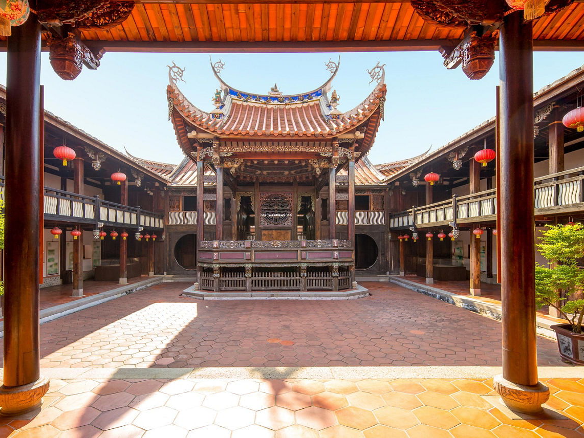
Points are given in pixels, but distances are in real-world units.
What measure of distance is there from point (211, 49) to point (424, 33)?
2.51 m

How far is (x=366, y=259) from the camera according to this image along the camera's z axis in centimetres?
1789

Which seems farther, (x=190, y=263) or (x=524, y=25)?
(x=190, y=263)

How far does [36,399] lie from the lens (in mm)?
2477

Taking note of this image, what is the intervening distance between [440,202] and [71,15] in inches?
466

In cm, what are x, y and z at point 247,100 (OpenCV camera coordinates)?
(-208, -551, 1345)

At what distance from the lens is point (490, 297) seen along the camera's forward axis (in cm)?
973

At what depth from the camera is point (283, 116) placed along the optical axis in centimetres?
1282

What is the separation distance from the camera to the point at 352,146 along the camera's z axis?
36.9 ft

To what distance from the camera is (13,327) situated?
2412 mm

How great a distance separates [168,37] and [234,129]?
7.30 metres

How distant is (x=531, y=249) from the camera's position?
2638mm

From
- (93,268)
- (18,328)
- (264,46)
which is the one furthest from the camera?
(93,268)

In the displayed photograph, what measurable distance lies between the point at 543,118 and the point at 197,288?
11681mm

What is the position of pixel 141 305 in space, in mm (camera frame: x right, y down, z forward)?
(-4832, 2758, 9116)

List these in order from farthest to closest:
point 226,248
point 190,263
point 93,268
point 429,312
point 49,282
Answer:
point 190,263 > point 93,268 > point 49,282 > point 226,248 > point 429,312

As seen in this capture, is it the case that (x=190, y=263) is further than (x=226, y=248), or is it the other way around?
(x=190, y=263)

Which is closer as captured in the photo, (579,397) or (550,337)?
(579,397)

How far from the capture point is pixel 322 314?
7872mm

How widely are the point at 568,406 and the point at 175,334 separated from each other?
5919 millimetres

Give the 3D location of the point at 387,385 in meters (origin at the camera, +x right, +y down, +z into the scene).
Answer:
(1.01, 1.77, 3.15)

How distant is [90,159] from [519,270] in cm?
1308

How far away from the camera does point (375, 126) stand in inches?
427
